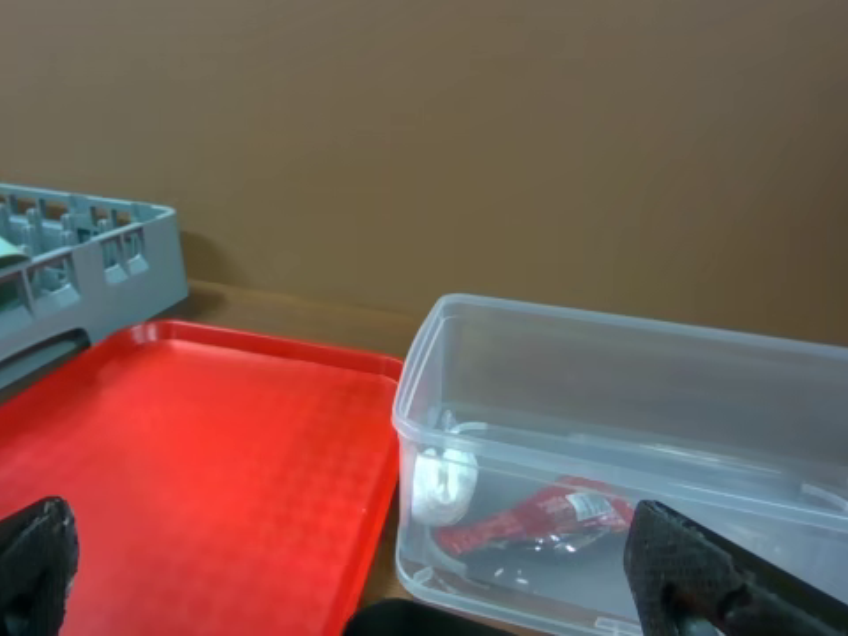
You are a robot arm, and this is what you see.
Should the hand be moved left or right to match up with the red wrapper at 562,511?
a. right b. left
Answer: a
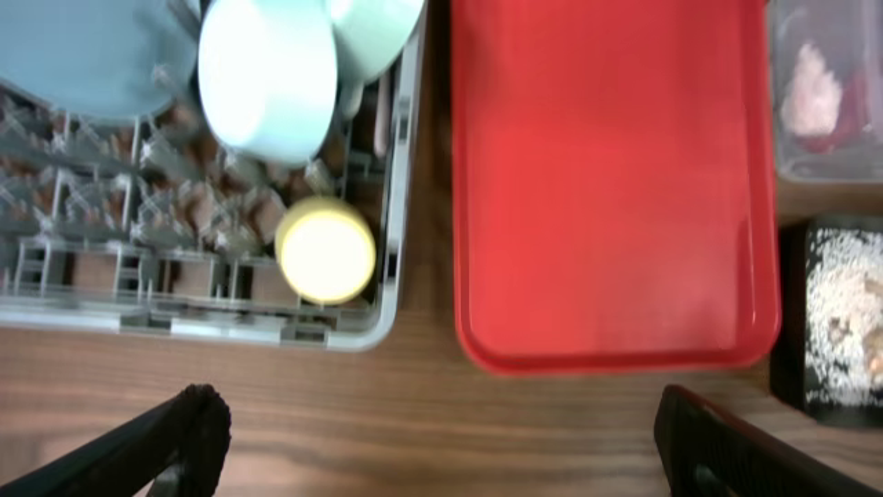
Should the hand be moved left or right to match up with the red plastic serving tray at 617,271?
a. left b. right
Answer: b
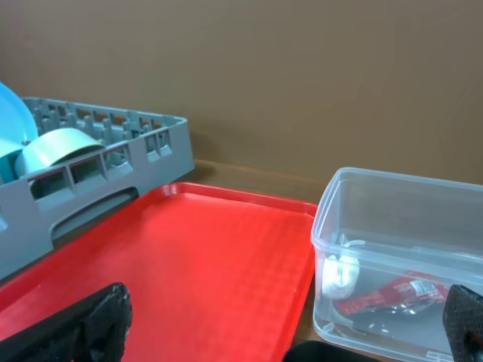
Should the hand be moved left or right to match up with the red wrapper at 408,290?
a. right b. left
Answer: a
